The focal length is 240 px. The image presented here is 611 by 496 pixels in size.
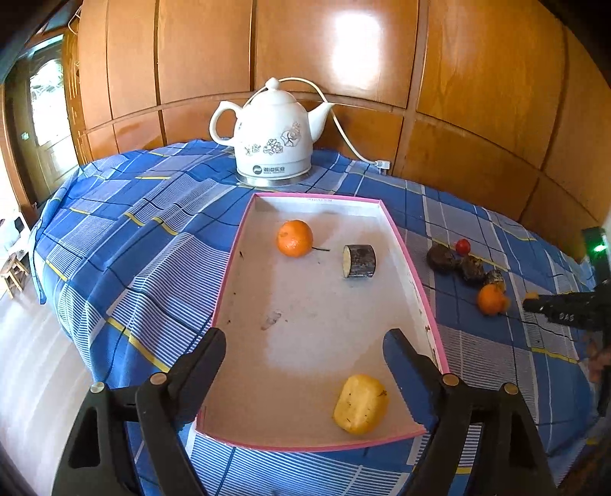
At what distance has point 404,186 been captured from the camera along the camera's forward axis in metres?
0.445

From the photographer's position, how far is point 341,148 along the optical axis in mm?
514

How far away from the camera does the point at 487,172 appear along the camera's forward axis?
15.68 inches

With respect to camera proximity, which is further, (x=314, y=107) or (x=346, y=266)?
(x=314, y=107)

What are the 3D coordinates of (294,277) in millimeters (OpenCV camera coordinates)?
(-10, 12, 248)

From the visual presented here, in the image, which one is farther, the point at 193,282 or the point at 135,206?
the point at 135,206

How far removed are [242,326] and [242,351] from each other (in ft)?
0.080

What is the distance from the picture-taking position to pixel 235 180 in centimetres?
41.7

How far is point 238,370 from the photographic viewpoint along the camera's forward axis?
0.173m

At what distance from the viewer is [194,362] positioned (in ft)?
0.258

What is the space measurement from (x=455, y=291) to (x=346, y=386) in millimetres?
198

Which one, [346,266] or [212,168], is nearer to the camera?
[346,266]

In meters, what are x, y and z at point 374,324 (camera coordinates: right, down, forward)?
(0.067, 0.056, 0.211)

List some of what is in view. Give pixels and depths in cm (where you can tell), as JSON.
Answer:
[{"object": "blue checked tablecloth", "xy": [126, 244], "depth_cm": 24.9}, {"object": "pink-rimmed white tray", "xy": [234, 252], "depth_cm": 23.7}, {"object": "small stool", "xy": [13, 273]}, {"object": "white ceramic kettle", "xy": [272, 137], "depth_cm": 34.3}]

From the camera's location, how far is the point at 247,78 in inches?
17.40

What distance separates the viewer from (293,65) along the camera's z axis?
39.5cm

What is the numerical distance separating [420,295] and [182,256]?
26.4 cm

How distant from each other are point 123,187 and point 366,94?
612 mm
